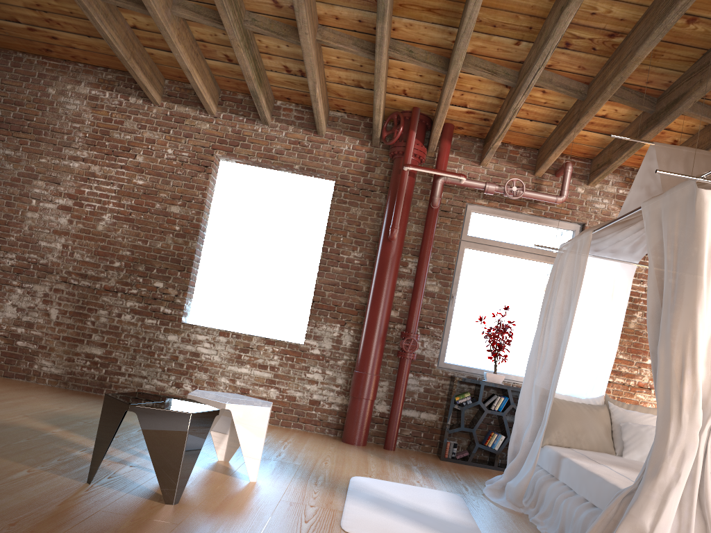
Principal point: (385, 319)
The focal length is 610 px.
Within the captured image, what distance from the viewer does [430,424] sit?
6394 millimetres

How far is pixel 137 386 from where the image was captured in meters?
6.33

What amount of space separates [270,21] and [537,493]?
13.9 ft

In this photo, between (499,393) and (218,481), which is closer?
(218,481)

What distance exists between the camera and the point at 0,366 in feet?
20.7

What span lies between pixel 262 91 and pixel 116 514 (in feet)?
14.2

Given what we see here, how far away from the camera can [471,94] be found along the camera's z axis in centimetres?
560

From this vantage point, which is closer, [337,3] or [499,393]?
[337,3]

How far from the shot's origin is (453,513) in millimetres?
4028

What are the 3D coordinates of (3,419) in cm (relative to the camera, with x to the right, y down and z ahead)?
(-276, 72, 443)

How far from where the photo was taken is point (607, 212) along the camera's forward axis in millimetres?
6536

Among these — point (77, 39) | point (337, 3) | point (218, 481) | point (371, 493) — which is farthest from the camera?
point (77, 39)

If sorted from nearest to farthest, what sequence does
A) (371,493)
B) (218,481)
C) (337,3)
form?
(218,481) → (371,493) → (337,3)

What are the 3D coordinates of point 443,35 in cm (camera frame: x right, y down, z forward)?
(44, -220, 475)

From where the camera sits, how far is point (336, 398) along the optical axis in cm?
638

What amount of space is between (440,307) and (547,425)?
2009 millimetres

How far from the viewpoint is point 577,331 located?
520cm

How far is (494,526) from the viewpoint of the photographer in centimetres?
394

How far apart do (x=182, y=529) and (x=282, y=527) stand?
1.70 feet

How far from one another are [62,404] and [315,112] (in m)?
3.55

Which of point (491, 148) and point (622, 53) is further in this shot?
point (491, 148)

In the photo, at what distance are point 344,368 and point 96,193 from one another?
10.4 feet

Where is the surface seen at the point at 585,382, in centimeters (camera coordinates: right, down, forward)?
(167, 52, 513)
